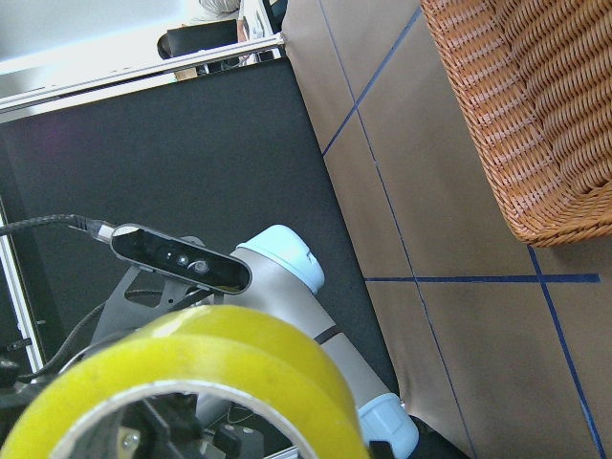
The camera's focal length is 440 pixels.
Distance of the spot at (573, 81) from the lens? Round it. The spot at (573, 81) sits about 0.41m away.
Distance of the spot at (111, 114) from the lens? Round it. The spot at (111, 114) sits about 1.32m away.
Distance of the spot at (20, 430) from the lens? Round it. The spot at (20, 430) sits about 0.11m away.
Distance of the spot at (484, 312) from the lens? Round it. The spot at (484, 312) sits about 0.71m away.
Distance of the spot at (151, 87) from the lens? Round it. The spot at (151, 87) sits about 1.35m away.
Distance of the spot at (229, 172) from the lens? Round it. The spot at (229, 172) sits about 1.35m away.
